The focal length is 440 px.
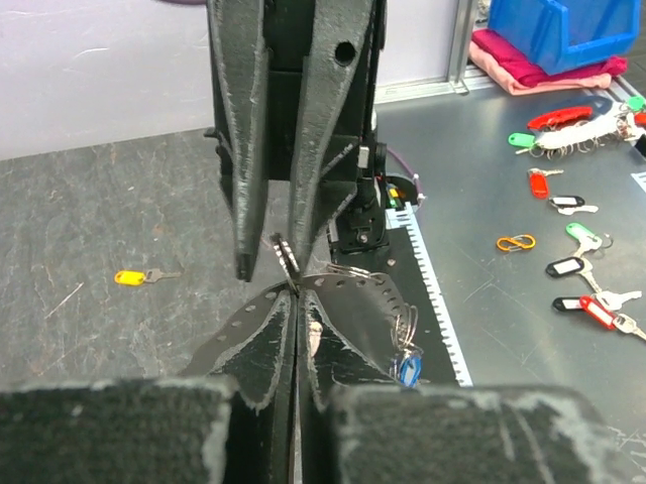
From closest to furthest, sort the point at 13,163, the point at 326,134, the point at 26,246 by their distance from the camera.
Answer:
the point at 326,134
the point at 26,246
the point at 13,163

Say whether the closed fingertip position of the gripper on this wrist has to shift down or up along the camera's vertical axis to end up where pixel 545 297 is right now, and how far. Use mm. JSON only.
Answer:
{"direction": "down", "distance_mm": 51}

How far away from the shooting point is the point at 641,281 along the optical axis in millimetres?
560

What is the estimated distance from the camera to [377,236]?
625 millimetres

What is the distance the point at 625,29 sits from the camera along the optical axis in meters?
0.782

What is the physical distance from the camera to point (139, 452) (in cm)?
2.9

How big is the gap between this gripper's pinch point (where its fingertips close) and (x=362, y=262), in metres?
0.466

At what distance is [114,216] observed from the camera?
2.333ft

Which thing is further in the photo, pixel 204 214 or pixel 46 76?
pixel 46 76

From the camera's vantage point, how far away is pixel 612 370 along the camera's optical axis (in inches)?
19.34

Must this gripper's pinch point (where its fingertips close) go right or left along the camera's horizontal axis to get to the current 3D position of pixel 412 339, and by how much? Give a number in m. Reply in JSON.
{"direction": "right", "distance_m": 0.115}

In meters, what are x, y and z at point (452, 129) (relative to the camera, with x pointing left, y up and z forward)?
(-0.229, 0.200, 0.785)

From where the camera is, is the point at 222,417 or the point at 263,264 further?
the point at 263,264

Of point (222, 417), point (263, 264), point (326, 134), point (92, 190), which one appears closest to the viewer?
point (222, 417)

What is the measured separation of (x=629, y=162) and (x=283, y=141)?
719 millimetres

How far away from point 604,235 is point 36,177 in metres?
0.950

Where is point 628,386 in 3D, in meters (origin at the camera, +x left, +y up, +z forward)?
(-0.327, -0.156, 0.479)

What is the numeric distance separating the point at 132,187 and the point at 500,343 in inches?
24.87

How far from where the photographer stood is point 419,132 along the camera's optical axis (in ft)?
2.585

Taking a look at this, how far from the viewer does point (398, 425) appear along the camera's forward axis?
0.102 ft

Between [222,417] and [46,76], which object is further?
[46,76]

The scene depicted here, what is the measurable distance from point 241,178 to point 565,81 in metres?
0.874

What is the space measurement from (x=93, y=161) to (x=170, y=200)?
0.713 feet

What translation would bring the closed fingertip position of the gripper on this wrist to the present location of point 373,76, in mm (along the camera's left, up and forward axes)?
(-31, 92, 43)

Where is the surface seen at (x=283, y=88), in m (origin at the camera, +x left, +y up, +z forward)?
(0.016, 0.060, 0.169)

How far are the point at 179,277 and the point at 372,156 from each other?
320mm

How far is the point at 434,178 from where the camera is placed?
2.323 ft
